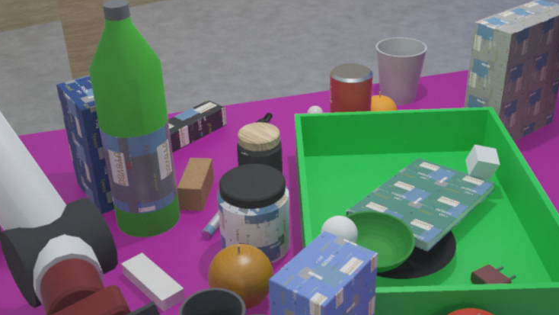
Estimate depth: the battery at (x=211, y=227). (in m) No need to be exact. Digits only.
0.92

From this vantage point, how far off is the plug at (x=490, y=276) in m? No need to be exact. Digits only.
0.82

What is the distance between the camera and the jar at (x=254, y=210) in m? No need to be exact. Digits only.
0.82

